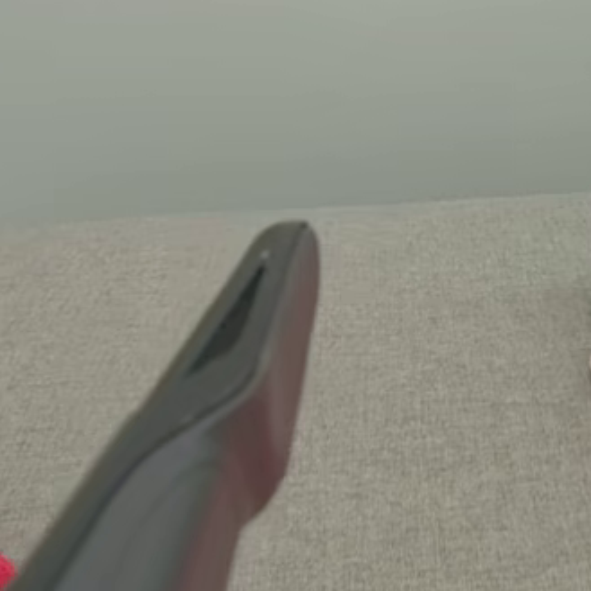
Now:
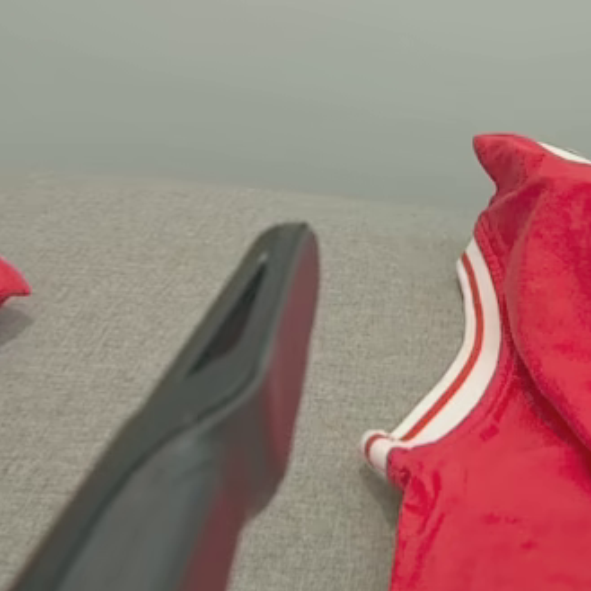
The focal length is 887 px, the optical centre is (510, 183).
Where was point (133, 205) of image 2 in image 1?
[131, 303]
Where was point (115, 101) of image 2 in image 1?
[67, 71]
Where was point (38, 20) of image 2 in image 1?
out of view
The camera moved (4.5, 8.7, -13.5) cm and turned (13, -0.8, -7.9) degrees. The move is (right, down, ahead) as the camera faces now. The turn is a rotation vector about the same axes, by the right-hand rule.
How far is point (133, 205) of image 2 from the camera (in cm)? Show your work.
Match in image 1: (131, 303)
Lens distortion: small
Without the rotation = (131, 303) rotated by (-13, 0.8, 7.9) degrees = (99, 459)
Disparity in y = 459 - 205 = 254 px
Pixels from centre = 459 - 183 = 276 px
Depth = (focal length × move down - pixels from centre × move ahead) / disparity = (887 × 8.7 - 276 × (-13.5)) / 254 = (7716.9 - (-3726)) / 254 = 11442.9 / 254 = 45.1 cm
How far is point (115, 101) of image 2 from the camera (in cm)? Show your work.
Match in image 1: (67, 71)
Lens distortion: small
Without the rotation = (67, 71) rotated by (-13, 0.8, 7.9) degrees = (92, 214)
Disparity in y = 214 - 101 = 113 px
Pixels from centre = 214 - 183 = 31 px
Depth = (focal length × move down - pixels from centre × move ahead) / disparity = (887 × 8.7 - 31 × (-13.5)) / 113 = (7716.9 - (-418.5)) / 113 = 8135.4 / 113 = 72.0 cm
